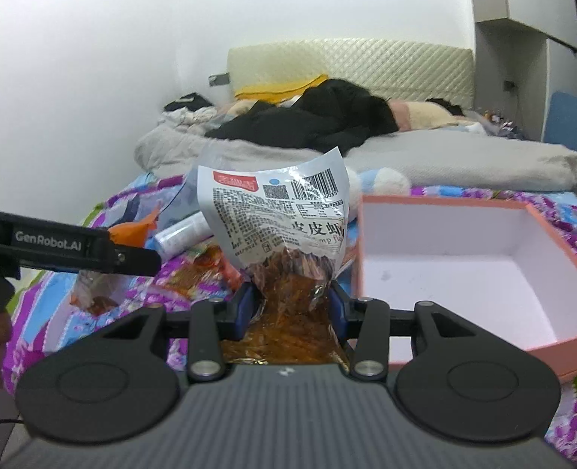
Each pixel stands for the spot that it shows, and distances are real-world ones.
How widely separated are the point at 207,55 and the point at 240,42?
0.295 m

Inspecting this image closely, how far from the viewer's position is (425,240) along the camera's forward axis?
46.1 centimetres

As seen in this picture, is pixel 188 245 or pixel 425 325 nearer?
pixel 425 325

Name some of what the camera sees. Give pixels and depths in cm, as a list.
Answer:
- open pink box (453, 259): 45.3 cm

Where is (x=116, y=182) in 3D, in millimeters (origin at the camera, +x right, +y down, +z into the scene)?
(-1006, -292, 1386)

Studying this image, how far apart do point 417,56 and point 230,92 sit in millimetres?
1435

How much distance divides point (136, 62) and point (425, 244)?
1.894 m

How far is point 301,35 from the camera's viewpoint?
1632 mm

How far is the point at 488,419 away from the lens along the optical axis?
34mm

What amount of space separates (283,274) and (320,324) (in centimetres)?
2.9

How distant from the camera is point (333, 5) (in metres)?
1.465

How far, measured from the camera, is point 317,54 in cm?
164.0

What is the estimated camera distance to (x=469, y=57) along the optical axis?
4.600 ft

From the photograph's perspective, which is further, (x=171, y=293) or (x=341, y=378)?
(x=171, y=293)

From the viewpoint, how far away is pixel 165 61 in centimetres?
167.2

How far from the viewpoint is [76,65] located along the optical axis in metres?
0.898

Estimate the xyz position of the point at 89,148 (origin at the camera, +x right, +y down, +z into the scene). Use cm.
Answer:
(-104.7, -44.0, 114.5)
